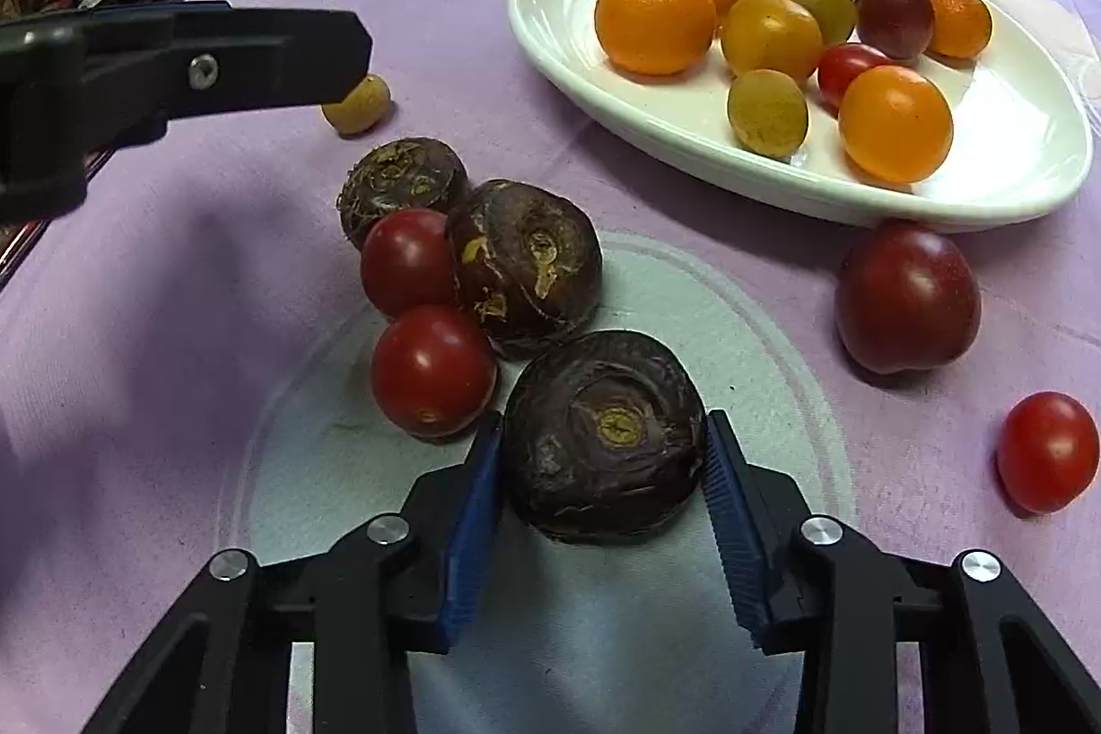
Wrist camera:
- Compared to 6.1 centimeters, is the dark wrinkled fruit near (601, 446) wider? Yes or no?
- No.
- Can you tell how far the dark wrinkled fruit near (601, 446) is from the camera? Reply in plain English.
- About 10.4 centimeters from the camera.
- Depth to the white plate, please. Reply in plain English.
- That's 17.6 centimeters.
